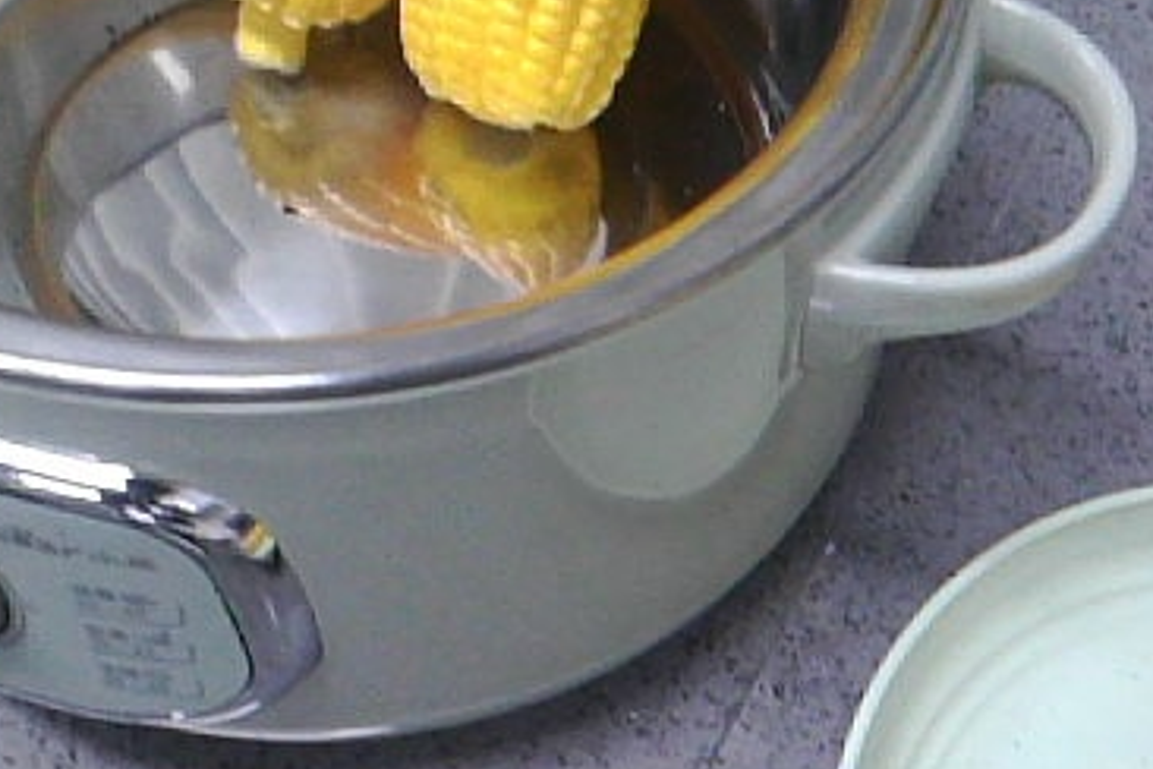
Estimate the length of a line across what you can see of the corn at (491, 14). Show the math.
Physical size ≈ 4.9 cm
Edges: (401, 14), (644, 14)
Apparent size = 644 - 401 = 243 px
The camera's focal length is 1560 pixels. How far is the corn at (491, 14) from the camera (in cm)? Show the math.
Depth = focal length * physical size / apparent size = 1560 * 4.9 / 243 = 31.5 cm
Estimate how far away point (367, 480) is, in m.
0.23
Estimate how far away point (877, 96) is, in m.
0.25
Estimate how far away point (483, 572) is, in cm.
25.9
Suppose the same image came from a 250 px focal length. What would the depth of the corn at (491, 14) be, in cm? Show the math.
Depth = focal length * physical size / apparent size = 250 * 4.9 / 243 = 5.0 cm
